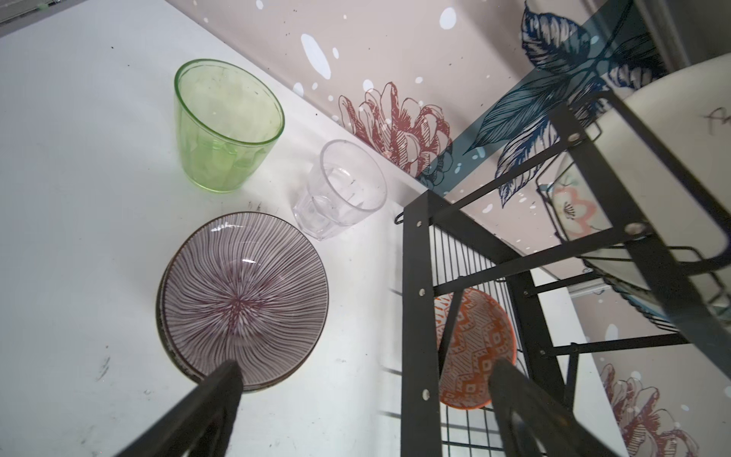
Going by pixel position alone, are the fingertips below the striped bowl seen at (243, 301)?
yes
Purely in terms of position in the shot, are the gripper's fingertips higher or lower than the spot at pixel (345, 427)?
higher
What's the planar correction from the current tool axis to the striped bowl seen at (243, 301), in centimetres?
10.0 centimeters to the left, 6.6 centimeters down
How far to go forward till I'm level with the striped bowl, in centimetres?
10.6 centimeters
